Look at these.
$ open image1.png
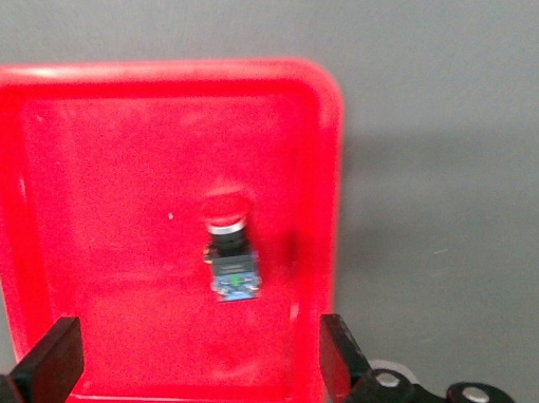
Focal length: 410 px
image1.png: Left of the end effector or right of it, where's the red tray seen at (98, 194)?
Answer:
left
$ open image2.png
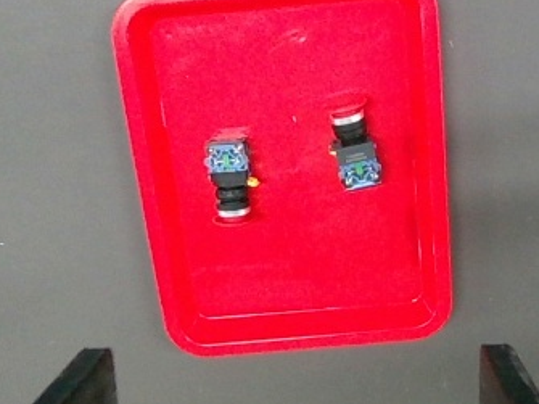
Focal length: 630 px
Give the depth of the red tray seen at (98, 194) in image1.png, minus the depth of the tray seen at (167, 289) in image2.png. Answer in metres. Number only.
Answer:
-0.241
